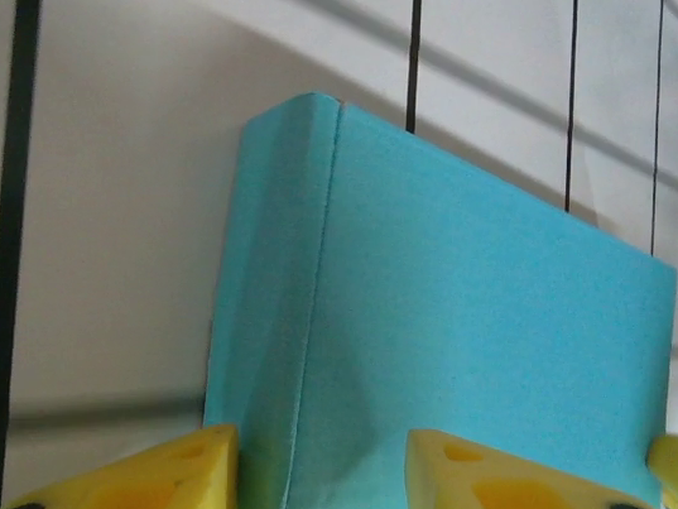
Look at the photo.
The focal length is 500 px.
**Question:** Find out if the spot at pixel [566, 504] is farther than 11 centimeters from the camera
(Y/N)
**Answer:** N

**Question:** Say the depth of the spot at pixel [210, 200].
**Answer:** 10.8 centimeters

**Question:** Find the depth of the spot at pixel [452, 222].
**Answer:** 11.8 centimeters

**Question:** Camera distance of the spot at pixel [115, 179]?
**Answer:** 9.5 centimeters

